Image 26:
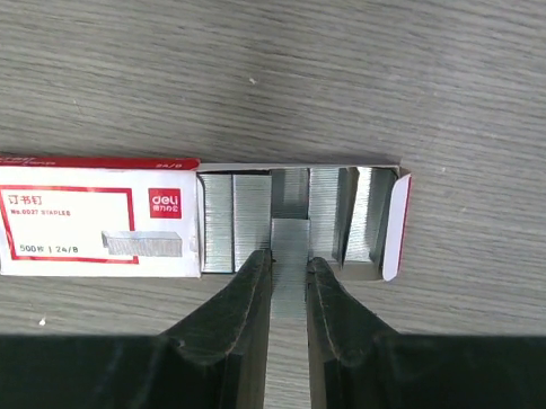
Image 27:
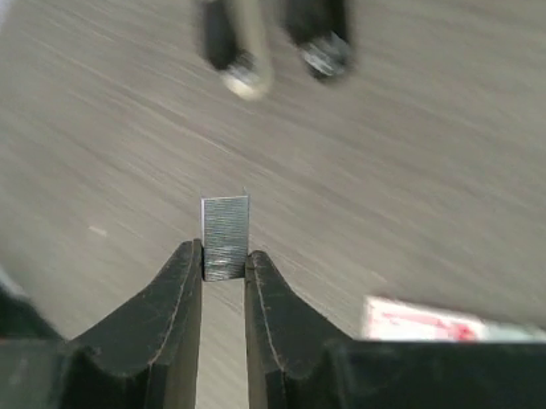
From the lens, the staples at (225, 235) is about fourteen centimetres away.
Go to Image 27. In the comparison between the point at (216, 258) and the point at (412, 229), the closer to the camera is the point at (216, 258).
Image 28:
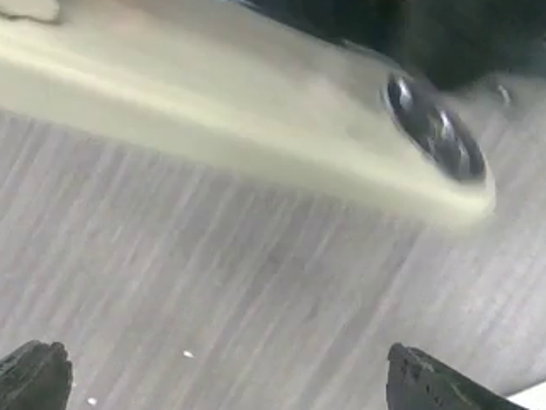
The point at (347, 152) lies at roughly twelve centimetres from the camera.
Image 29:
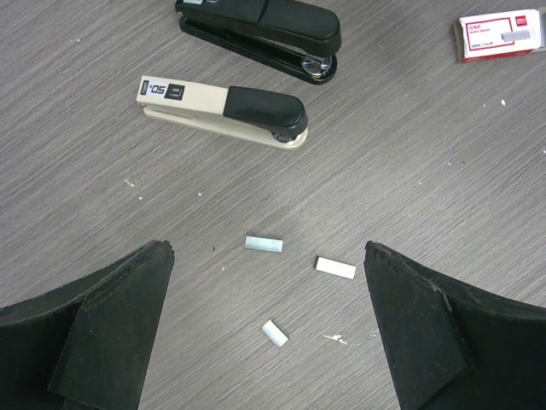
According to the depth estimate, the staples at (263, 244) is thirty-one centimetres from the camera.
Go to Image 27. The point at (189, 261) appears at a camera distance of thirteen centimetres.
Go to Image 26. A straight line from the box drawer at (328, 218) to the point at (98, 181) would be eight centimetres long.
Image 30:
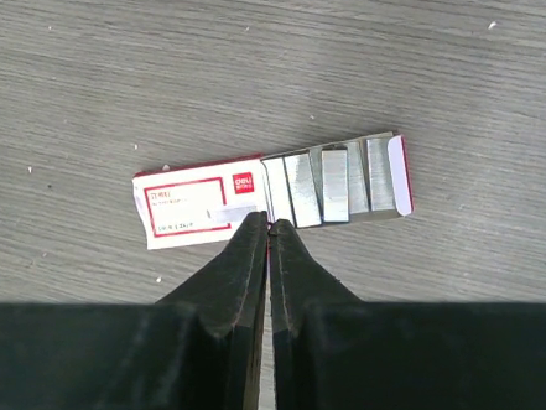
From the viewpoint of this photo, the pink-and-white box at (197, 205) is twenty-four centimetres away.
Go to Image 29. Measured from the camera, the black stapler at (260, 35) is twenty-seven centimetres away.
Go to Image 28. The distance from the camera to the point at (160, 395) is thirty centimetres.
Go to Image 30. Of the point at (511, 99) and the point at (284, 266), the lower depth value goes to the point at (284, 266).
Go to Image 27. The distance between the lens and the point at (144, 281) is forty-four centimetres.
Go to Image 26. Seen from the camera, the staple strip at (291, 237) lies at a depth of fifteen centimetres.
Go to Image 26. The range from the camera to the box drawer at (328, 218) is fifteen centimetres.
